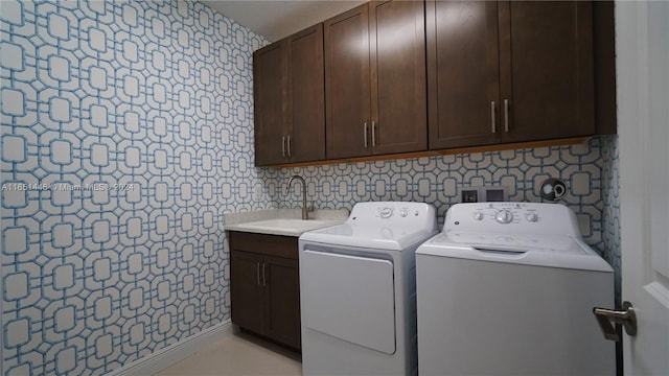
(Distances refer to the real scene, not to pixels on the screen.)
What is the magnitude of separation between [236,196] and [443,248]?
172 cm

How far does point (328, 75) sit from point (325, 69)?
6 cm

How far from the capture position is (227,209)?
221 cm

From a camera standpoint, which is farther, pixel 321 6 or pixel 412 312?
pixel 321 6

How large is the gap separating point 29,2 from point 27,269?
4.23 feet

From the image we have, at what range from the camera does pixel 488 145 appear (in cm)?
142

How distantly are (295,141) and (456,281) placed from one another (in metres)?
1.49

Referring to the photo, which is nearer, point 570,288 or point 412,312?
point 570,288

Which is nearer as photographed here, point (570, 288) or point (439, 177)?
point (570, 288)

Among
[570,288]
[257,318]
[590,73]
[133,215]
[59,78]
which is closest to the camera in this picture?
[570,288]

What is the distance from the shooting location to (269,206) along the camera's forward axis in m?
2.57

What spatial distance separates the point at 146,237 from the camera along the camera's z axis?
1.73 meters

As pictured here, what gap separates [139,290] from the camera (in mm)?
1680

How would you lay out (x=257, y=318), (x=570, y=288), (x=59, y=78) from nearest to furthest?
(x=570, y=288)
(x=59, y=78)
(x=257, y=318)

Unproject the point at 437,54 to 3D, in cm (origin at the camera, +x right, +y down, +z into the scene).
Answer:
(57, -74, 151)

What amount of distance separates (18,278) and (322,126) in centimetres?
178

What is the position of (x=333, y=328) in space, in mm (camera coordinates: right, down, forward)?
(-3, 742, 1432)

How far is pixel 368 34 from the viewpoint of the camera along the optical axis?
5.76ft

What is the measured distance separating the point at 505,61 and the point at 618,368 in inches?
53.8

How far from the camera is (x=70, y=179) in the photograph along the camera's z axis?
1.42 metres

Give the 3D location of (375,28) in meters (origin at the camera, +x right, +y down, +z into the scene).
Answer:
(0.26, -1.02, 1.73)

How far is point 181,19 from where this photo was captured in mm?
1936

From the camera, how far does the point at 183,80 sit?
1.94m
